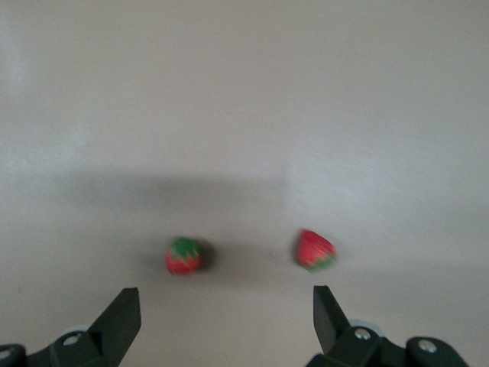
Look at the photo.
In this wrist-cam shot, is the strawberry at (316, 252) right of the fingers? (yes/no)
yes
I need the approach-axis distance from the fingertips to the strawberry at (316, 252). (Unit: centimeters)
8.6 cm in the pointing direction.
